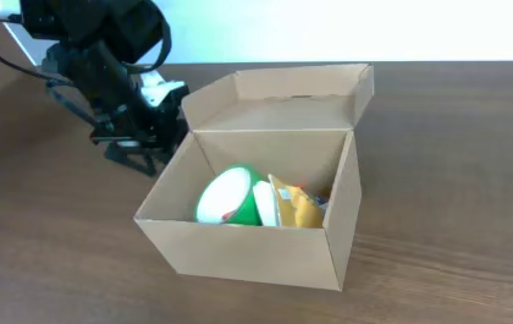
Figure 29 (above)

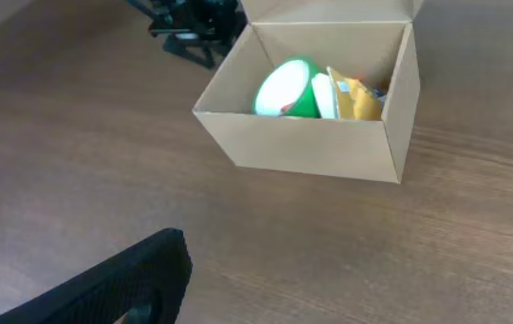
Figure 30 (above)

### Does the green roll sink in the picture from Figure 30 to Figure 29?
Yes

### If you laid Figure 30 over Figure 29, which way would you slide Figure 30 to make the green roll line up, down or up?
Down

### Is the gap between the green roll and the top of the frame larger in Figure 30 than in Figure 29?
No

